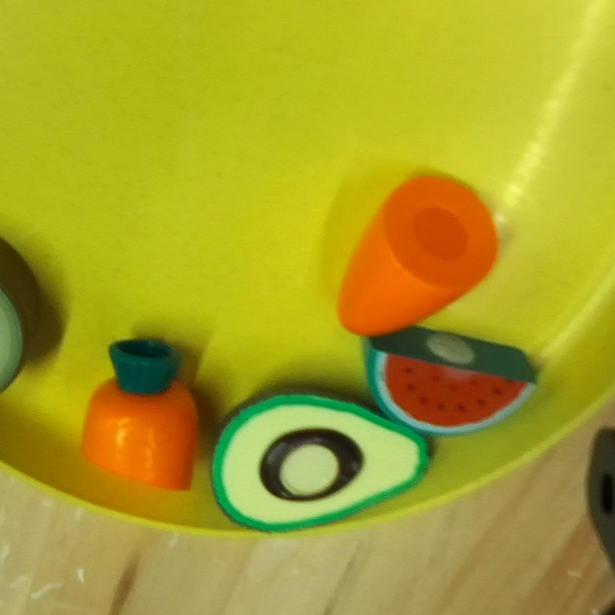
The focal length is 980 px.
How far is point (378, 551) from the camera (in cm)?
35.3
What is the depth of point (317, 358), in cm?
30.3
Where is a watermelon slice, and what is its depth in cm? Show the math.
Pixel: (454, 379)
Endpoints: (368, 367), (523, 401)
Size in pixels = √((523 − 368)² + (401 − 367)²) = 159 px
Real size ≈ 4.8 cm
Distance = focal length × real size / size in pixels = 980 × 4.8 / 159 = 29.6 cm
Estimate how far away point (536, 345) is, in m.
0.30
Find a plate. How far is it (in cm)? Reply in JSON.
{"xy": [164, 110], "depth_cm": 25.9}
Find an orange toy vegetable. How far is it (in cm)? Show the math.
Pixel: (423, 259)
Endpoints: (339, 301), (483, 205)
Size in pixels = √((483 − 339)² + (301 − 205)²) = 173 px
Real size ≈ 4.8 cm
Distance = focal length × real size / size in pixels = 980 × 4.8 / 173 = 27.2 cm
